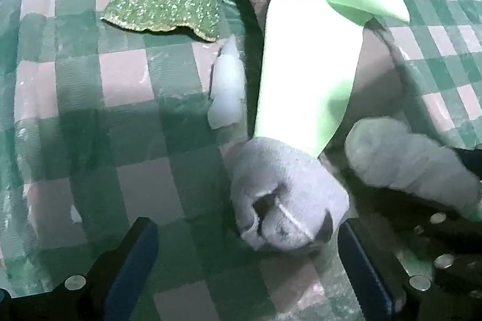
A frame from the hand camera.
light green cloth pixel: <312, 55>
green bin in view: N
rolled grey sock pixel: <285, 194>
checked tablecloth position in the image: <90, 104>
